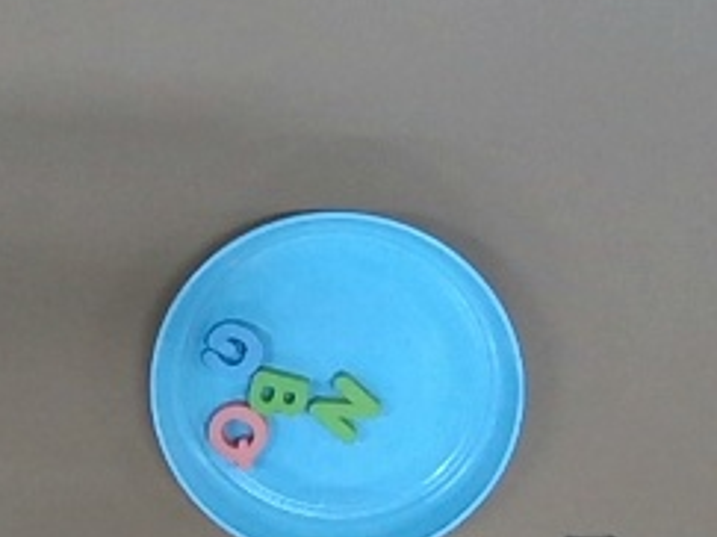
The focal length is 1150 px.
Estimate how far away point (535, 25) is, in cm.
59.1
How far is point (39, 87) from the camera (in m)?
0.606
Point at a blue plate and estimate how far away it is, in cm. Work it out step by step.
Location: (337, 364)
Edges: (151, 389), (523, 389)
Size in the image = 523 − 151 = 372 px
Physical size ≈ 19.7 cm
Depth = focal length × physical size ÷ size in the image = 1150 × 19.7 ÷ 372 = 60.9 cm
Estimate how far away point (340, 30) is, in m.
0.595
